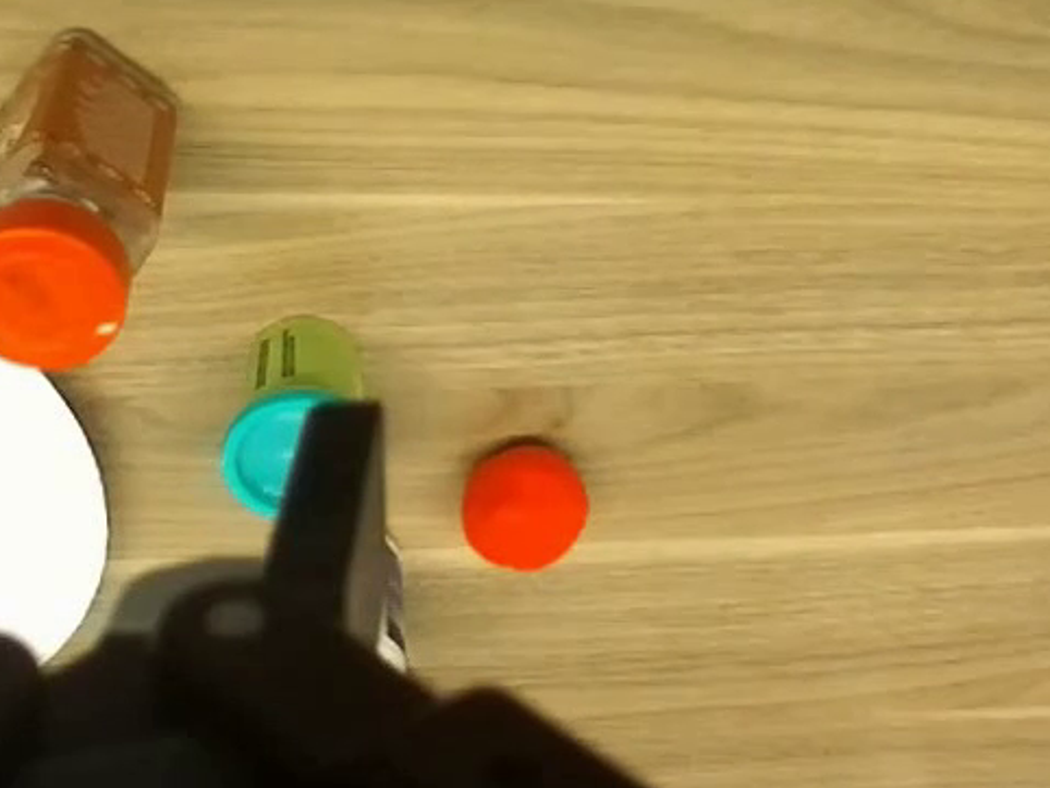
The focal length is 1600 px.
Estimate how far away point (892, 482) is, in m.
0.607
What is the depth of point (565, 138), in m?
0.514
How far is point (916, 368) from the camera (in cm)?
57.9
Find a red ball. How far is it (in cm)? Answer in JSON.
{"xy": [526, 508], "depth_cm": 54.8}
